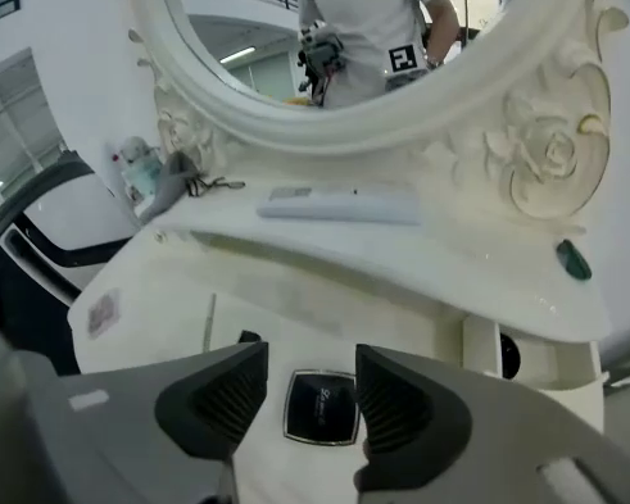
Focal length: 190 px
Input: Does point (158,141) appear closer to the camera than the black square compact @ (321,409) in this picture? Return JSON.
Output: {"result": false}
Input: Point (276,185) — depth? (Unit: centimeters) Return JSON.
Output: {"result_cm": 26.9}
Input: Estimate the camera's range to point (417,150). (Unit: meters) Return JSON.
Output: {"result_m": 0.174}
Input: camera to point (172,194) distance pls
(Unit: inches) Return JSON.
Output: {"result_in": 11.2}
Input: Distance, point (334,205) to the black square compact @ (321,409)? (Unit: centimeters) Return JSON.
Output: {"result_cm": 19.5}
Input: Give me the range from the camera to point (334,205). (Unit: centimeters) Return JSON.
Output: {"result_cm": 19.7}
